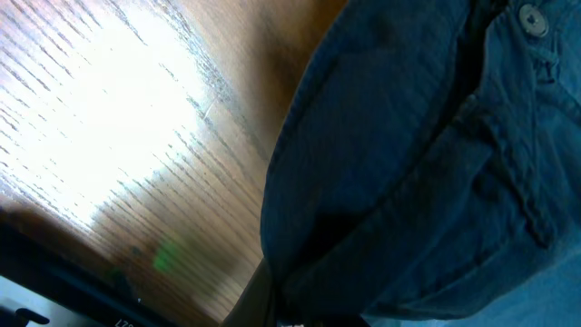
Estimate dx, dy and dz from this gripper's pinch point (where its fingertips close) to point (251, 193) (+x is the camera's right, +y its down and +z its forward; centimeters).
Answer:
(-2.4, -1.7, 7.9)

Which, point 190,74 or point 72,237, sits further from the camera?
point 72,237

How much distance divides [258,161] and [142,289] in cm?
11.8

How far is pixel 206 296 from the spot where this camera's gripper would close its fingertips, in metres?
0.139

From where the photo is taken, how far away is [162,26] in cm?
12.7

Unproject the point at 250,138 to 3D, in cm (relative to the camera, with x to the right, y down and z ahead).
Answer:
(-2.3, -1.4, 15.9)

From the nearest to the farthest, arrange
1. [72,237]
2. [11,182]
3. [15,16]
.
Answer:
[15,16], [11,182], [72,237]

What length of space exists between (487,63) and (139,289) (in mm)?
250

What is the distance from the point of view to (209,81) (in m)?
0.141

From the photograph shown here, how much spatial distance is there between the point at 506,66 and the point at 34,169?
255 mm

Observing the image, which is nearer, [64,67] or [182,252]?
[64,67]

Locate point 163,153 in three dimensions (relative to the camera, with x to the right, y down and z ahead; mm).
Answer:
(-67, -5, 153)

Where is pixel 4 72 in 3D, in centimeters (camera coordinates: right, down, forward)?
(-12.1, -3.9, 12.3)

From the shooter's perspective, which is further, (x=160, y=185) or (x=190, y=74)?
(x=160, y=185)

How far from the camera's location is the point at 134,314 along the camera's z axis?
0.615 ft

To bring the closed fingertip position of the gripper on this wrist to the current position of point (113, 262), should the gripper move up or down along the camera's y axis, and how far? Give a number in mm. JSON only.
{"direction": "down", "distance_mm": 26}

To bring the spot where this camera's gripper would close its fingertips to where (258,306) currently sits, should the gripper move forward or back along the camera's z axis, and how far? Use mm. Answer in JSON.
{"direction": "back", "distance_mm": 34}

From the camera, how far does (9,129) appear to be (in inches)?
5.25

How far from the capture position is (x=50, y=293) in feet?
0.511

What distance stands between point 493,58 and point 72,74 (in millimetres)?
211

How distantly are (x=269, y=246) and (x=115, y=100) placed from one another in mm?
106

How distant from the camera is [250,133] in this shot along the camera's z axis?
15.7cm

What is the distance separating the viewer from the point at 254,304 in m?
0.061

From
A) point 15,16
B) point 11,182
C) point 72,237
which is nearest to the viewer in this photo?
point 15,16

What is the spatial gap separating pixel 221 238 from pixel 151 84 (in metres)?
0.099

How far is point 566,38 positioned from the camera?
0.551 feet

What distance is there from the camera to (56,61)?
125 mm
